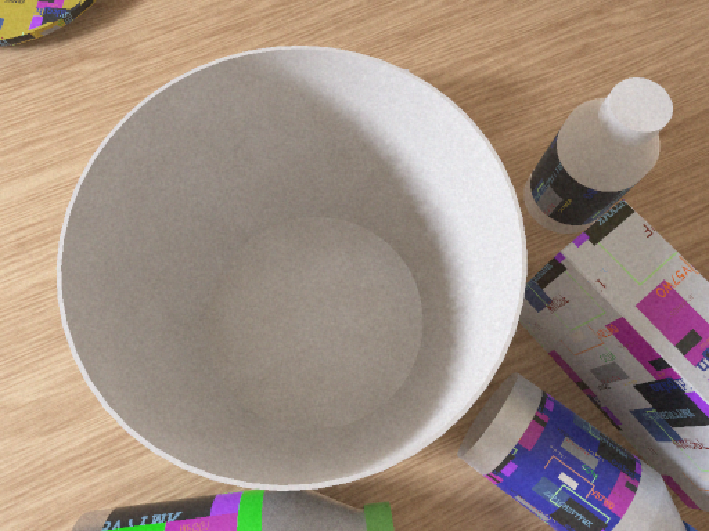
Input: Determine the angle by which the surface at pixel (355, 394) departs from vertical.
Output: Roughly 90°
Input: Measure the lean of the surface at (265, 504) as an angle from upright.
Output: Roughly 38°
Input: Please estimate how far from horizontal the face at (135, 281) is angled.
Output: Roughly 83°
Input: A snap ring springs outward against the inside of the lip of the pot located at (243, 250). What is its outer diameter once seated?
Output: Roughly 18cm
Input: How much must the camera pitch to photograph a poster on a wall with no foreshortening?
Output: Roughly 72°
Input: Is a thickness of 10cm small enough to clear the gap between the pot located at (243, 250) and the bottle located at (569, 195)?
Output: No
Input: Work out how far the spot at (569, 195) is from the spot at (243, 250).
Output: Roughly 20cm
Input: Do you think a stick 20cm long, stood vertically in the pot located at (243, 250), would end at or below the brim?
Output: No
